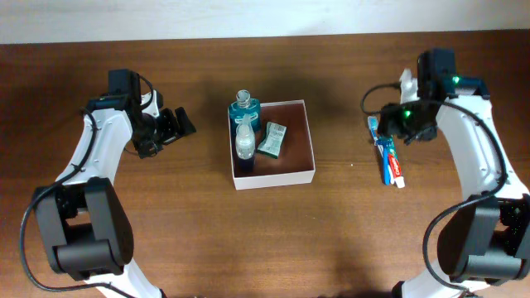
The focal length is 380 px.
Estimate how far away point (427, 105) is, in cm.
61.8
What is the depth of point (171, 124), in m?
0.799
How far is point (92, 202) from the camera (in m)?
0.464
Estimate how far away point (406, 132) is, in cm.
75.2
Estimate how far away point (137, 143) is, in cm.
82.1
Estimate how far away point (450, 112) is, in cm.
55.8
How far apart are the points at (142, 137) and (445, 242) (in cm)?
57.3
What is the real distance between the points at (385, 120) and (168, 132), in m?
0.452
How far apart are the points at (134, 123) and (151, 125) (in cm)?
9.8
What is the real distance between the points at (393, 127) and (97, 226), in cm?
56.0
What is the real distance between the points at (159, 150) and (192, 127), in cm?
9.8
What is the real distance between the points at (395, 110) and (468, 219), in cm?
34.8
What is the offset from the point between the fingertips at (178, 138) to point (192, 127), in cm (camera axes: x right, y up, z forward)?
3.8, 2.4, -2.4
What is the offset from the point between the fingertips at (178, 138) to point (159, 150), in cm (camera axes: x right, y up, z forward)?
-4.3, -2.8, -0.8
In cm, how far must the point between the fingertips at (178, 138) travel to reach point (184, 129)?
10.0
